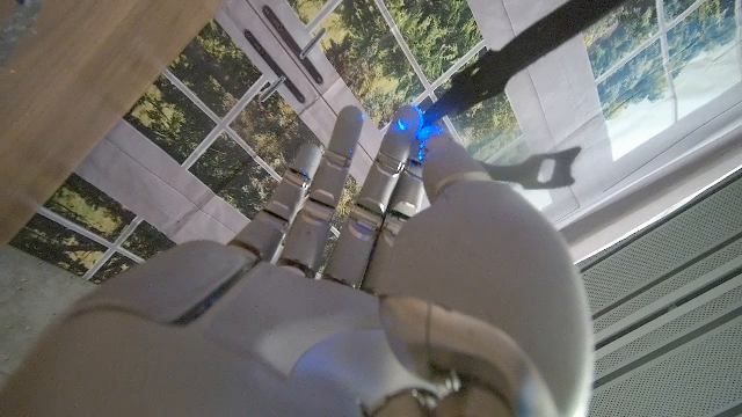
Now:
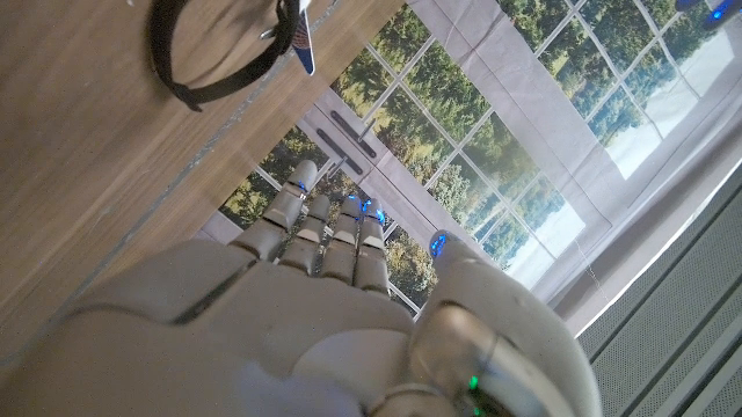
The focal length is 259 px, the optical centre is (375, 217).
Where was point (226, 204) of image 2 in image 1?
[133, 113]
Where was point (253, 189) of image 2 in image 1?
[165, 99]
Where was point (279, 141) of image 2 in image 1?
[193, 39]
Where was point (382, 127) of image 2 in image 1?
[333, 43]
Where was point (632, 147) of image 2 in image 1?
[637, 125]
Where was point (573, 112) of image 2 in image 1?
[585, 67]
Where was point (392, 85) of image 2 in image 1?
out of view
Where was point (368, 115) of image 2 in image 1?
[315, 21]
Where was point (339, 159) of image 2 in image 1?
[274, 78]
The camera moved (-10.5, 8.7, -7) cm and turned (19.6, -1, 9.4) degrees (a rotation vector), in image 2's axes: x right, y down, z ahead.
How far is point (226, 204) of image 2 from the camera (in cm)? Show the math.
Same point in image 1: (133, 113)
Lens distortion: small, but non-square pixels can throw off triangulation
Estimated depth ≈ 53.5 cm
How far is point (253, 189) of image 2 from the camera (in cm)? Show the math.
Same point in image 1: (165, 99)
Lens distortion: small, but non-square pixels can throw off triangulation
Estimated depth ≈ 53.8 cm
